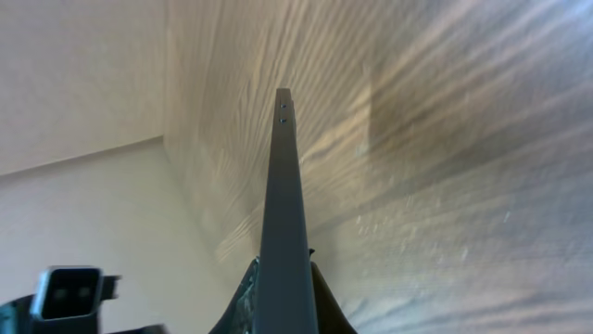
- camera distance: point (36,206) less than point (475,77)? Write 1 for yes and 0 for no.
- 0
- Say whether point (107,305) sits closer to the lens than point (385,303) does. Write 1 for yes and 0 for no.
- 0
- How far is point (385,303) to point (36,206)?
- 36.3 inches
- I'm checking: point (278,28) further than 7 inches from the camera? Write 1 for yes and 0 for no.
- 1
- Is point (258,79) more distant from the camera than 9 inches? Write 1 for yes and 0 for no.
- 1
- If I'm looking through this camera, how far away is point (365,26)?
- 8.2 inches
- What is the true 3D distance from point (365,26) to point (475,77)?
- 3.3 inches
